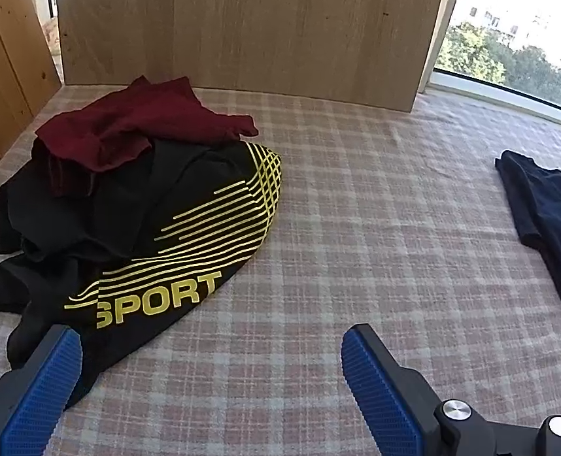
Measure the straight-line distance from the spot at pixel x=46, y=293 to the spot at pixel x=169, y=151.
A: 88 mm B: 169 mm
B
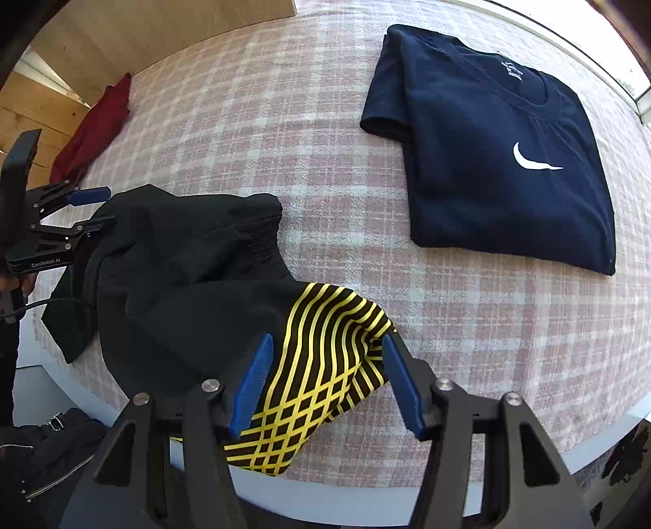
Measure the straight-line distance from the spot at pixel x=390, y=235 to the spot at pixel x=471, y=185.
A: 17 mm B: 74 mm C: 36 mm D: 151 mm
B
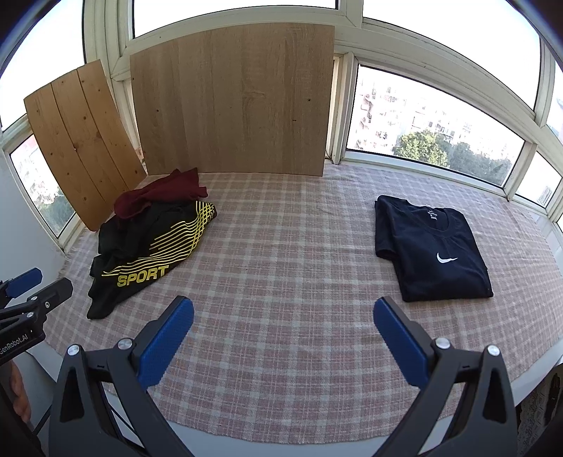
Measure the straight-line distance from the spot at pixel x=350, y=108 to the spot at pixel x=423, y=311.
A: 495 mm B: 1087 mm
A
